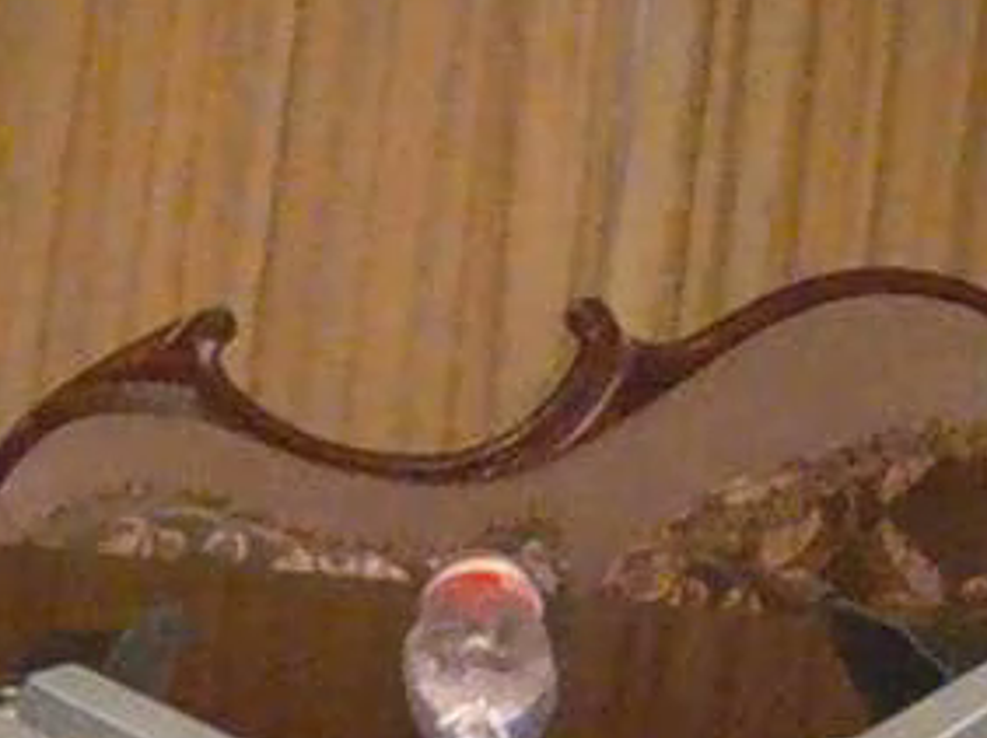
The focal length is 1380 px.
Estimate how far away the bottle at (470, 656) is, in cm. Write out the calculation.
Physical span ≈ 6.5 cm
Edge pixels: (405, 669), (549, 641)
Apparent span = √((549 − 405)² + (669 − 641)²) = 147 px
Distance = focal length × physical span ÷ apparent span = 1380 × 6.5 ÷ 147 = 61.0 cm
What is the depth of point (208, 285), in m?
2.49
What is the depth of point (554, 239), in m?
2.57
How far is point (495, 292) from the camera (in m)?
2.59
